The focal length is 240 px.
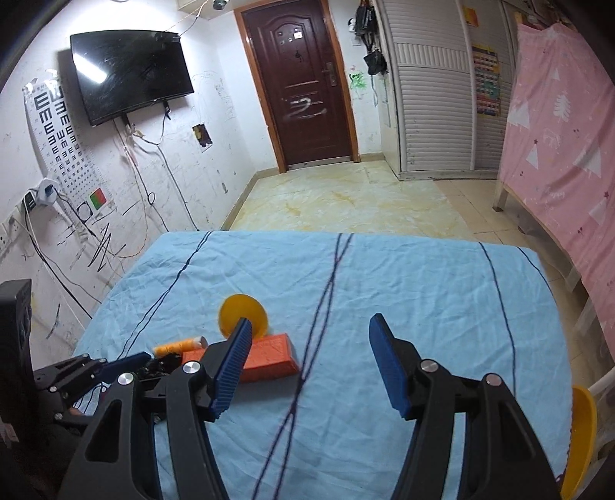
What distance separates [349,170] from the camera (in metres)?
2.25

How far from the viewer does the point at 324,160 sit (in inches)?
96.59

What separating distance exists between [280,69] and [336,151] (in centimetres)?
111.0

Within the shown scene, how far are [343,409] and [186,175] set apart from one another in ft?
5.18

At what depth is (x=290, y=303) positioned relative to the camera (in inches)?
8.51

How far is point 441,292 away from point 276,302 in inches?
6.03

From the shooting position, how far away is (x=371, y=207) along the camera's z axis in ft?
5.53

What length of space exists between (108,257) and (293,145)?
7.116 feet

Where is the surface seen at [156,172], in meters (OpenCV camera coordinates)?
(-0.841, -0.496, 1.035)

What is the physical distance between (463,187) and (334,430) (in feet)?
7.19

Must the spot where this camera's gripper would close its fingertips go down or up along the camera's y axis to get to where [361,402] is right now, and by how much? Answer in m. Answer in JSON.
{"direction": "down", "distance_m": 0.059}

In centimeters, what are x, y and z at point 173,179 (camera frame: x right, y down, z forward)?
(-81.6, -50.1, 118.4)

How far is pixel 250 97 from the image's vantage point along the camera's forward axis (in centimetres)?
194.2

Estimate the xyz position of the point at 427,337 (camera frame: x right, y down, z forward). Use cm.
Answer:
(9.3, 5.9, 16.2)

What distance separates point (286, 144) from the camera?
235.3 centimetres

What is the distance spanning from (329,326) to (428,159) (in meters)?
2.10

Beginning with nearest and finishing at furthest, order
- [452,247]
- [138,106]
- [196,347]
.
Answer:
[196,347] < [452,247] < [138,106]

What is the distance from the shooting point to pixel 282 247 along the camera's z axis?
0.908ft

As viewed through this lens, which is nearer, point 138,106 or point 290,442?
point 290,442

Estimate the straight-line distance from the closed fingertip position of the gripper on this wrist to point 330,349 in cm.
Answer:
5.7

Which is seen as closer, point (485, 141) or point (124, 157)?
point (124, 157)

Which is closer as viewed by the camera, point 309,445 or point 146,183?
point 309,445

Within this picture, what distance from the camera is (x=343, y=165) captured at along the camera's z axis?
2383mm

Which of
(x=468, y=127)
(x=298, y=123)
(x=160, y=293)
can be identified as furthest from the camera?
(x=298, y=123)

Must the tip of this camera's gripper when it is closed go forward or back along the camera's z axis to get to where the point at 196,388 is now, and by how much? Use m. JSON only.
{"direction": "back", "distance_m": 0.062}

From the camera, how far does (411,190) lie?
1766 mm

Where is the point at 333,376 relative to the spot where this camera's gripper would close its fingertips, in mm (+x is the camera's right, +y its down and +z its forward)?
(17, 47, 29)
